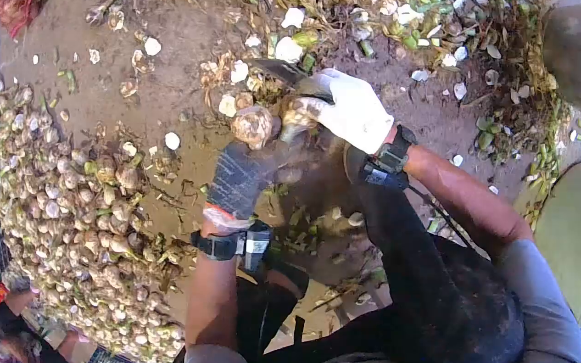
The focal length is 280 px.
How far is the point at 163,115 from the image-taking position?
56.3 cm

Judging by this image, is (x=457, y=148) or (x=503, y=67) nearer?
(x=503, y=67)

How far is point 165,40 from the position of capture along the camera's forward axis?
0.486 meters

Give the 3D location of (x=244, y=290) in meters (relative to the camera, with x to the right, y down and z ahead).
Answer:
(-0.115, 0.268, 0.652)

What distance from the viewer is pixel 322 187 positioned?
61.1 cm

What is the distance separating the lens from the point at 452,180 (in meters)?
0.318

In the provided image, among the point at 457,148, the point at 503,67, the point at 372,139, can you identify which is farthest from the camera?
the point at 457,148

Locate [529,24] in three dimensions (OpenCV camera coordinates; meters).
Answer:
(0.521, -0.327, 0.372)

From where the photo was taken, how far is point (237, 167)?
1.142 ft

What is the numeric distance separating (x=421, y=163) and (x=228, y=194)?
0.242 m

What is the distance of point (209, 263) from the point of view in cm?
36.4

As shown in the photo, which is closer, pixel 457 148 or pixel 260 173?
pixel 260 173

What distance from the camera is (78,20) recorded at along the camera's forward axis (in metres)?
0.462

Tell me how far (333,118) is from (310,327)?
77.0 cm

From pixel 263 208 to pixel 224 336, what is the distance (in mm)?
335

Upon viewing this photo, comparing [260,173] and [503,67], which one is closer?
[260,173]

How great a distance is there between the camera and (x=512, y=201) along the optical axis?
1.988 ft

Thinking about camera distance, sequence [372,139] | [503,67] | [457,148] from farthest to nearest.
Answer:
[457,148] > [503,67] > [372,139]

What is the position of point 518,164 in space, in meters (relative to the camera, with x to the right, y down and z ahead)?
(0.585, -0.025, 0.554)

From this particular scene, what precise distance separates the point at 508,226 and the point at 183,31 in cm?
64.6

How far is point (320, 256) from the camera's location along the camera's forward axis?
0.711 meters

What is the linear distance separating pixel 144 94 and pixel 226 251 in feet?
1.335

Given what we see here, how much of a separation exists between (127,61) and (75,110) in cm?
24.1
